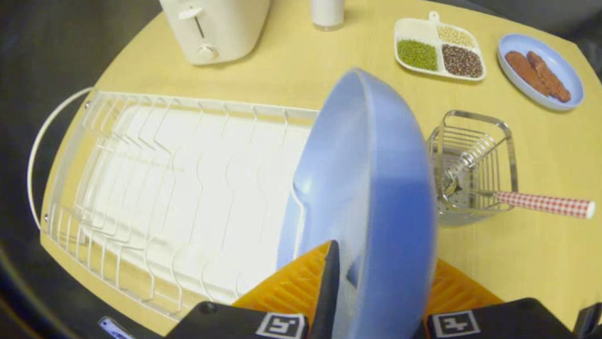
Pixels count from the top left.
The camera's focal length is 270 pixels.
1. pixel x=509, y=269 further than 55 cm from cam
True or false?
false
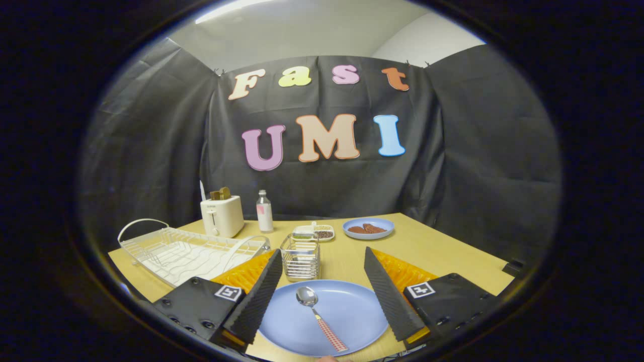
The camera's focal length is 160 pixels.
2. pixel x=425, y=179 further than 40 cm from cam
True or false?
true
